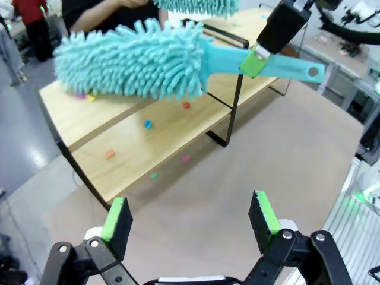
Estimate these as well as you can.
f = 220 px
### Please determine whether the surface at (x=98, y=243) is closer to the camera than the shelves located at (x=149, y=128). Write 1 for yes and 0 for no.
1

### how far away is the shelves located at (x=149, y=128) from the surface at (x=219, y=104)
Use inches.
8.0

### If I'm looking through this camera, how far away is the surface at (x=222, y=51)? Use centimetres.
25.5

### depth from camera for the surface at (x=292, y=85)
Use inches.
36.3

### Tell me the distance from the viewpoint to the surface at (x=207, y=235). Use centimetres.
51.9

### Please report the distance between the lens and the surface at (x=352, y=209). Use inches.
26.7

